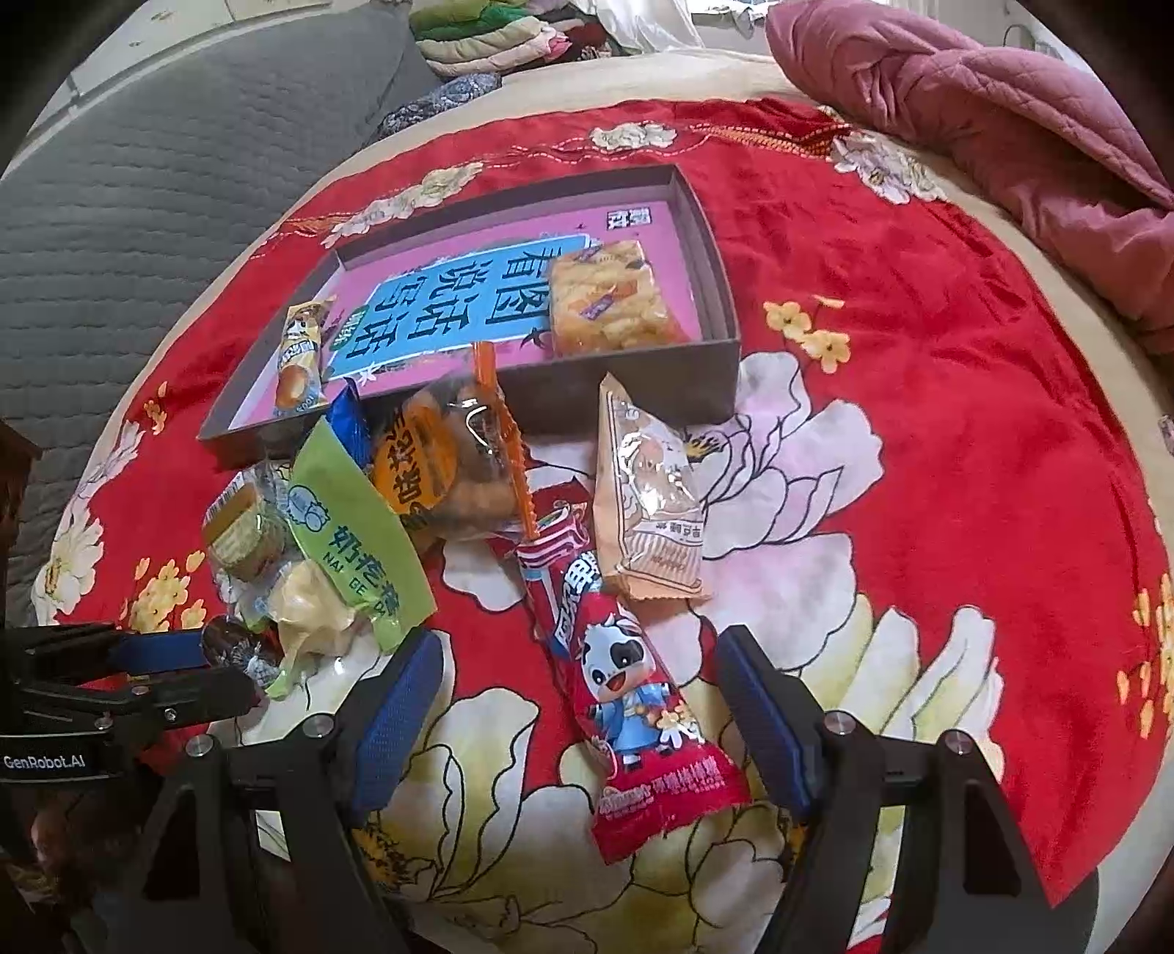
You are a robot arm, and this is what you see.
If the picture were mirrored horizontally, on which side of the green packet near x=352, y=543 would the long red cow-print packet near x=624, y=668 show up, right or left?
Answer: Left.
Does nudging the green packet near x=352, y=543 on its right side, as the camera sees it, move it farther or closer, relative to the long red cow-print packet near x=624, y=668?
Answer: Farther.
